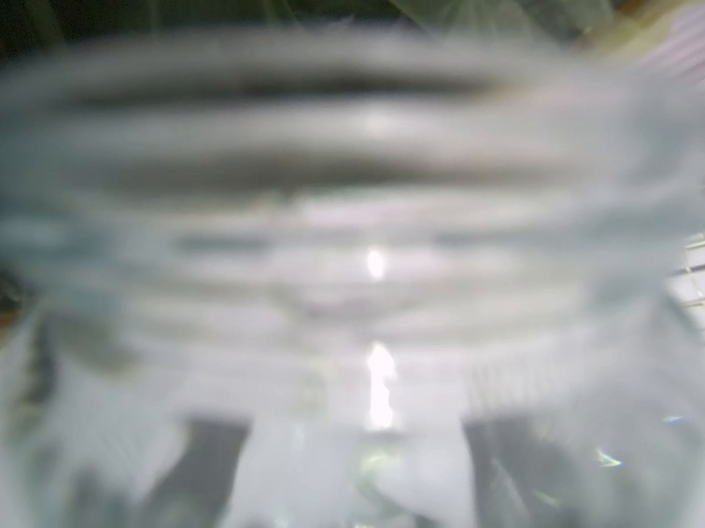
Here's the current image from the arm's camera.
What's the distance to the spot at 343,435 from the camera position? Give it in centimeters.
Approx. 10.1 centimeters
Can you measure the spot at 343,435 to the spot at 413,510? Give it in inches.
Approx. 1.2 inches
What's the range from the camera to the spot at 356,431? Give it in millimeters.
Approx. 104 millimeters
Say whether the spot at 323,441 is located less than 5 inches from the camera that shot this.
Yes
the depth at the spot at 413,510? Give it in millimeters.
Approx. 95 millimeters
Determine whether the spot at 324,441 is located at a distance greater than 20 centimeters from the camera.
No
